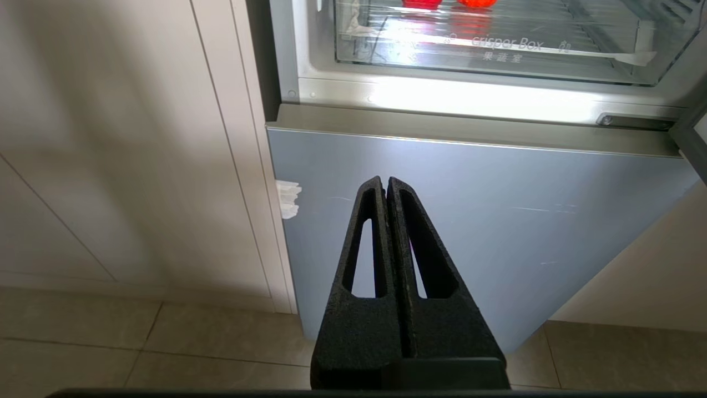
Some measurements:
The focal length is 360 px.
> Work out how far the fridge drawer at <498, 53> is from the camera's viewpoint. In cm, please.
approximately 50.3 centimetres
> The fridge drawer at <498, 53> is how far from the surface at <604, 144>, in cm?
approximately 19.3 centimetres
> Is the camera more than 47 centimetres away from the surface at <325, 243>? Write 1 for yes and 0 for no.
1
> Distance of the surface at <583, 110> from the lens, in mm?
approximately 505 millimetres
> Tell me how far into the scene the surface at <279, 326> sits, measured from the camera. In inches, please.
approximately 42.9 inches
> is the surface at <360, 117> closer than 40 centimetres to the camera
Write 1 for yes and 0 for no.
0
